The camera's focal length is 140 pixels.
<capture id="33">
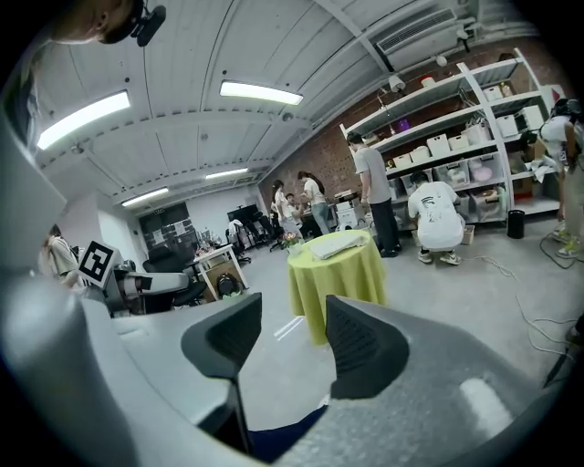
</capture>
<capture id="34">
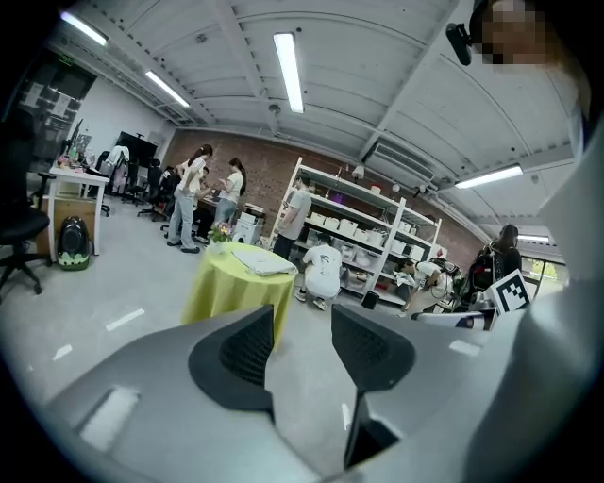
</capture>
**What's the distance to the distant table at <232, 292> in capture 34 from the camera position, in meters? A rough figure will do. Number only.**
0.5

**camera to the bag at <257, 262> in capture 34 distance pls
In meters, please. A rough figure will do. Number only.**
0.7

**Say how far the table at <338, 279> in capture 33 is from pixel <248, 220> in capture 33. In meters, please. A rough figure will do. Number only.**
4.5

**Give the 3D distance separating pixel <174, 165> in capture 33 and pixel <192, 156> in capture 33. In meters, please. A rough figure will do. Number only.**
0.5

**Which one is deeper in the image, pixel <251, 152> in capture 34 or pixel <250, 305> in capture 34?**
pixel <251, 152> in capture 34

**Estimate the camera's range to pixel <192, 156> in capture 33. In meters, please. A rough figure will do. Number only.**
2.4

